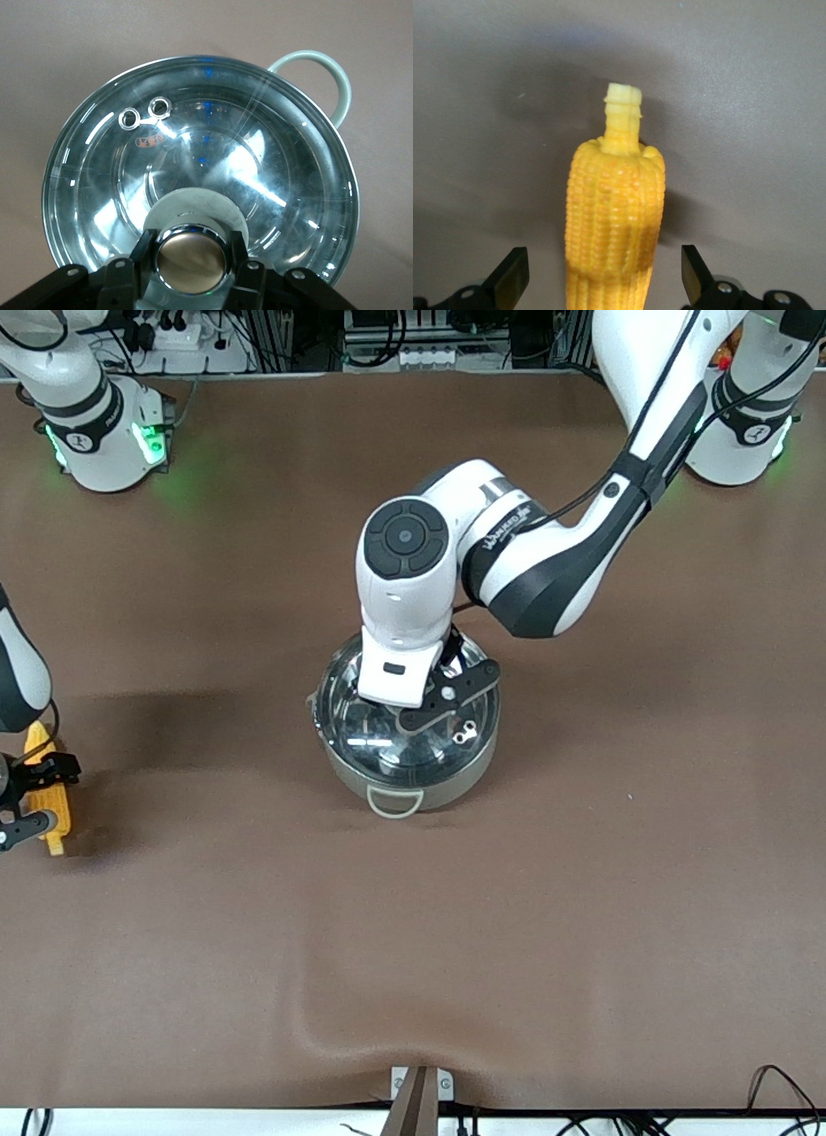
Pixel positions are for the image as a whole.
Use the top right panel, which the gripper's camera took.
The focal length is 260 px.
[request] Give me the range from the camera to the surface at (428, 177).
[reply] That's 17.1 centimeters.
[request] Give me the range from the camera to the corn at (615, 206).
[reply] That's 12.1 centimeters.
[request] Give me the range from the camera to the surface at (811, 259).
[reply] That's 16.7 centimeters.
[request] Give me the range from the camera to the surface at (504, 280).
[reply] That's 12.0 centimeters.
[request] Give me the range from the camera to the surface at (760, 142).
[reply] That's 14.8 centimeters.
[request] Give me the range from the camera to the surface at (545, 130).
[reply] That's 15.5 centimeters.
